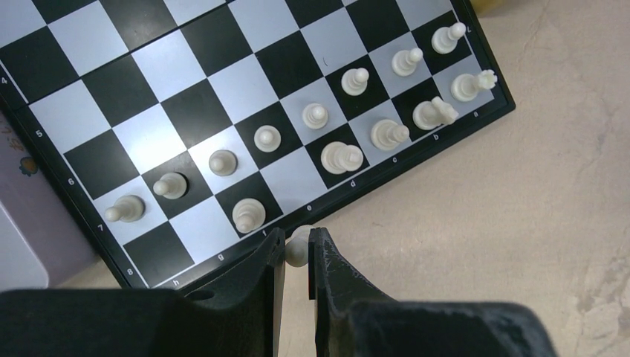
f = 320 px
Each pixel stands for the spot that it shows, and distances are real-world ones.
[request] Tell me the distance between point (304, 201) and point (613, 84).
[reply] Roughly 25.0 cm.
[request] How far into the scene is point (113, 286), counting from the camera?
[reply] About 20.8 cm from the camera.
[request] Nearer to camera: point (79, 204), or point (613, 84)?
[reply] Point (79, 204) sits closer.
